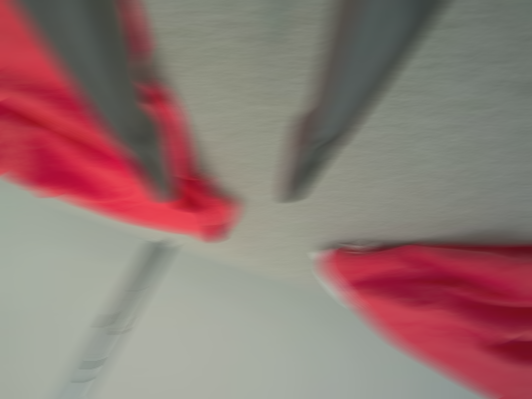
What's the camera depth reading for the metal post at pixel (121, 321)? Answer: The camera is 25.0 inches from the metal post at pixel (121, 321).
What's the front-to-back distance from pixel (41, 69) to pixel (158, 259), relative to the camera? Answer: 20.8 inches more distance.
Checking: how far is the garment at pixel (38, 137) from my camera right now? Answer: About 9.2 inches from the camera.
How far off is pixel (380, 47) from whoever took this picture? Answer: 2.2 inches or so.
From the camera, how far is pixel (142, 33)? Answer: Maybe 6.8 inches.
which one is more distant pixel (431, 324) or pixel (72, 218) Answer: It would be pixel (72, 218).
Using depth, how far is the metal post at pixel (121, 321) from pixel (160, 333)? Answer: Looks like 4.4 inches.
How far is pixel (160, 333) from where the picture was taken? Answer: 24.4 inches or so.
